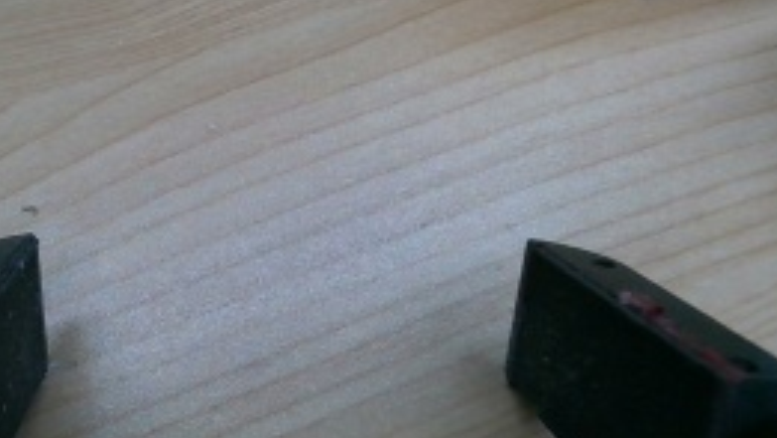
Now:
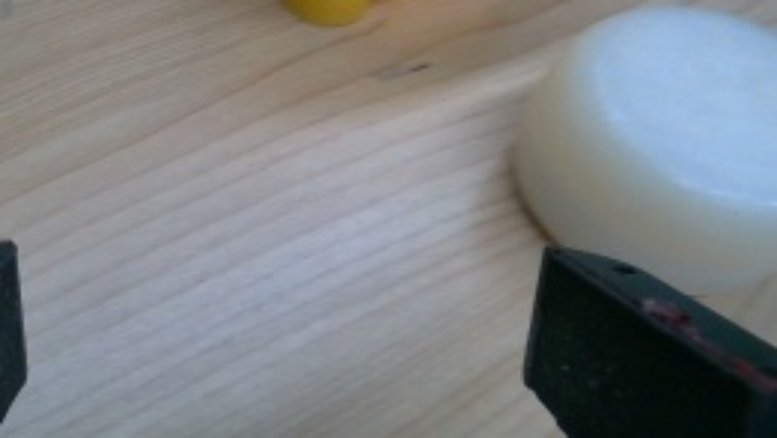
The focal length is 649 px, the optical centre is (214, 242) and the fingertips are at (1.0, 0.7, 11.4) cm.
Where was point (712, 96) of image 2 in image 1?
out of view
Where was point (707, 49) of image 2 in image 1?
out of view
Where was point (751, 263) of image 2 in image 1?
out of view
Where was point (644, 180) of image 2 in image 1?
out of view
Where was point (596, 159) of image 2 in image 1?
out of view
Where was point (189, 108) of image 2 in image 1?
[401, 16]
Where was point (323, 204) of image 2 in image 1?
[578, 143]
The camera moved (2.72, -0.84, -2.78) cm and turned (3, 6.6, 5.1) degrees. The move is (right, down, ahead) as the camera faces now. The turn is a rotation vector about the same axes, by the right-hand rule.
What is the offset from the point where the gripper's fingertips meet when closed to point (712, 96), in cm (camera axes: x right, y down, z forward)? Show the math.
In image 1: out of view, so can't triangulate
Estimated depth ≈ 13.6 cm
Right of the camera ≈ 10.6 cm
Down from the camera ≈ -3.1 cm
From the fingertips = (right, down, depth) - fingertips = (10.6, -3.1, 13.6) - (1.0, 0.7, 11.4) = (9.6, -3.8, 2.2) cm
If I closed now, would that point be between the fingertips? no
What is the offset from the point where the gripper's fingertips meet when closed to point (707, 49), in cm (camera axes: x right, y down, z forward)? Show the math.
In image 1: out of view, so can't triangulate
Estimated depth ≈ 14.3 cm
Right of the camera = (x - centre x) × depth / focal length = (707 - 214) × 14.3 / 649 = 10.9 cm
Down from the camera = (y - centre y) × depth / focal length = (49 - 242) × 14.3 / 649 = -4.3 cm
From the fingertips = (right, down, depth) - fingertips = (10.9, -4.3, 14.3) - (1.0, 0.7, 11.4) = (9.9, -5.0, 2.9) cm
If I closed now, would that point be between the fingertips? no
